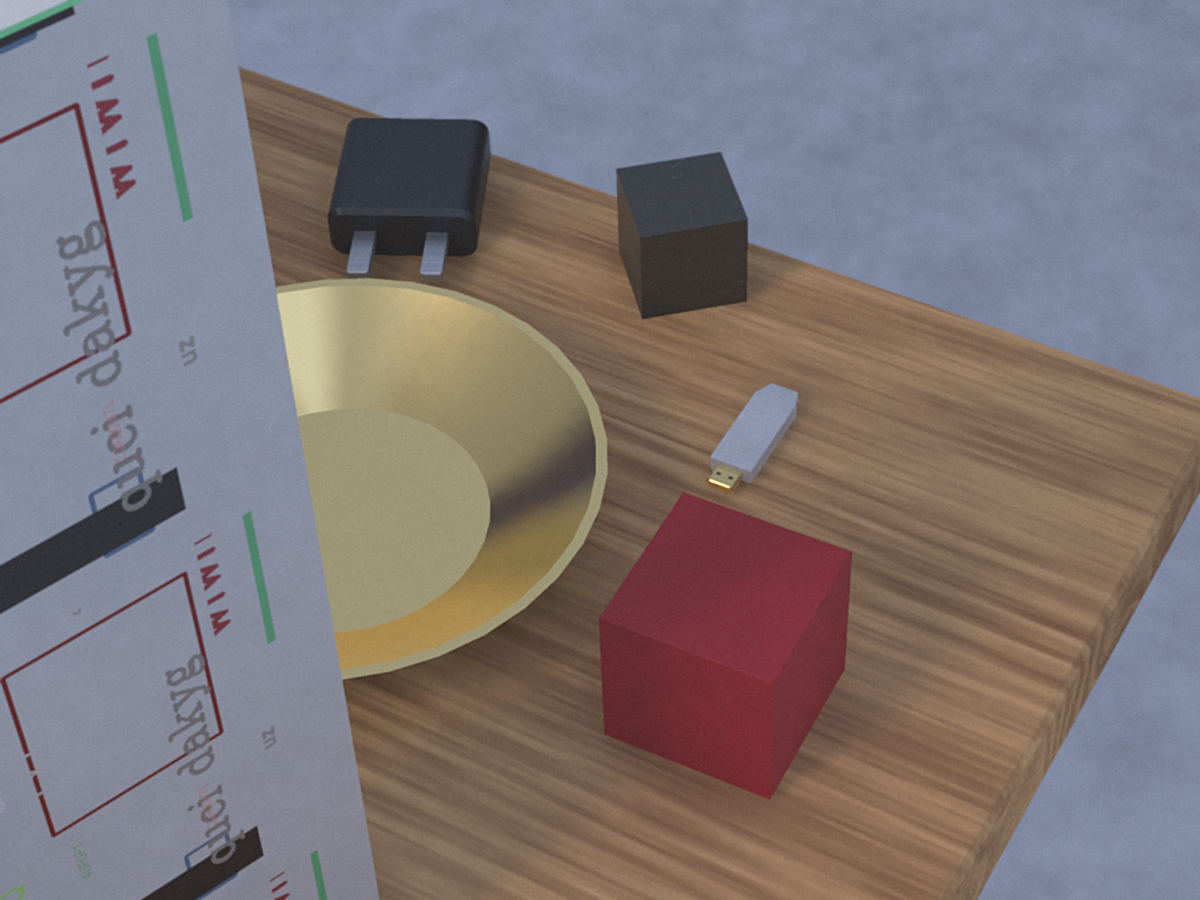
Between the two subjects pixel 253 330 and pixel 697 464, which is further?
pixel 697 464

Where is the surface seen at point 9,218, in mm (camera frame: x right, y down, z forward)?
(-90, -35, 372)

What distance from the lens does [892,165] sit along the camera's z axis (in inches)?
80.39

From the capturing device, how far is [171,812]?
1.581 feet

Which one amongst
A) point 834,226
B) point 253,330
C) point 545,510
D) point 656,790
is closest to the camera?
point 253,330

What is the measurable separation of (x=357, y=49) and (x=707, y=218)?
1522mm

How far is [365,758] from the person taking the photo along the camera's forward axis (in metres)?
0.613

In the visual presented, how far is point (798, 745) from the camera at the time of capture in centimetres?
60.9

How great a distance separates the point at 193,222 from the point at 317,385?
300 mm

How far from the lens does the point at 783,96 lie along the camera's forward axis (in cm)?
211.2

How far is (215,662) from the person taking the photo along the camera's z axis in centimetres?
46.5

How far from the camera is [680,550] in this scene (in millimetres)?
597

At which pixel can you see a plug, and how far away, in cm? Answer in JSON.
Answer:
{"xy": [752, 437], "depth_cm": 68.0}

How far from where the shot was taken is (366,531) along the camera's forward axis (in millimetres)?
662

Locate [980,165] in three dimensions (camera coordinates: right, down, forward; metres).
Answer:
(0.317, -0.237, 2.038)

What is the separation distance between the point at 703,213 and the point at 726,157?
1363 mm

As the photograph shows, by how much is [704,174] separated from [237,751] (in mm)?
292

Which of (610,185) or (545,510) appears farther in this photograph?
(610,185)
